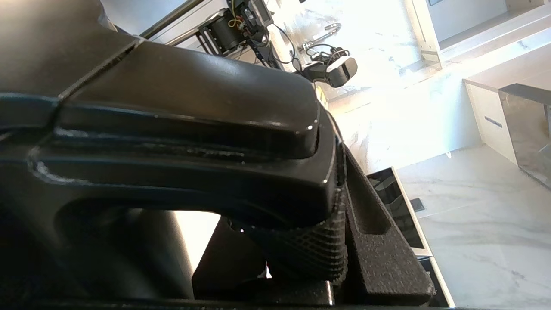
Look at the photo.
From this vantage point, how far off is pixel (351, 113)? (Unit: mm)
Approx. 1336 millimetres
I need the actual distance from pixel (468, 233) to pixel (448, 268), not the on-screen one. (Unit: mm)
Approx. 147 millimetres
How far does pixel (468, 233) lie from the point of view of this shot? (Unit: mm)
Approx. 867 millimetres
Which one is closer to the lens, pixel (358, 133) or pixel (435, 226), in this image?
Pixel (435, 226)
